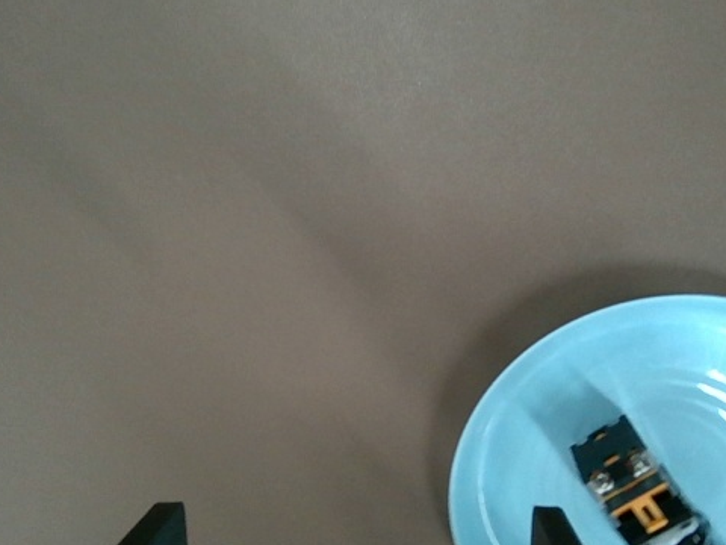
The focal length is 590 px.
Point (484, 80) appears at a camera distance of 24 cm.
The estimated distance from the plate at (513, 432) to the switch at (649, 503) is 6 cm.
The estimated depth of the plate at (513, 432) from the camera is 26 cm.
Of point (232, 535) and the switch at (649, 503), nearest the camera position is the switch at (649, 503).
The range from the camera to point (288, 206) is 27 cm.
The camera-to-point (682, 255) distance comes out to 24 cm.
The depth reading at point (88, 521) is 31 cm.
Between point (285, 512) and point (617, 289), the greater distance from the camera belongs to point (285, 512).
